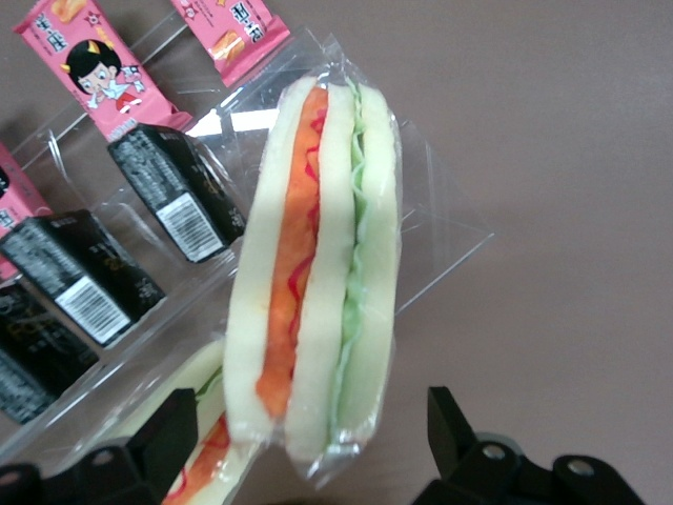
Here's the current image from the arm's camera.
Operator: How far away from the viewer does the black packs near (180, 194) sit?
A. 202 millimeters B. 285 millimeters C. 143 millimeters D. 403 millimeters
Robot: A.
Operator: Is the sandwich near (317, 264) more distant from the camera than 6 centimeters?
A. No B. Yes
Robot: B.
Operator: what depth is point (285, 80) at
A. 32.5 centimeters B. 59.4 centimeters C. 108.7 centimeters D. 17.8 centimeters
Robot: A.
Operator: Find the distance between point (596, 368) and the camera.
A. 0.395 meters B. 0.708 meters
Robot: A.
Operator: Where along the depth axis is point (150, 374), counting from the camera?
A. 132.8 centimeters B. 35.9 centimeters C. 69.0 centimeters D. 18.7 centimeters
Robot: B.
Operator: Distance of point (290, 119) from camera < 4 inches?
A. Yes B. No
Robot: B.
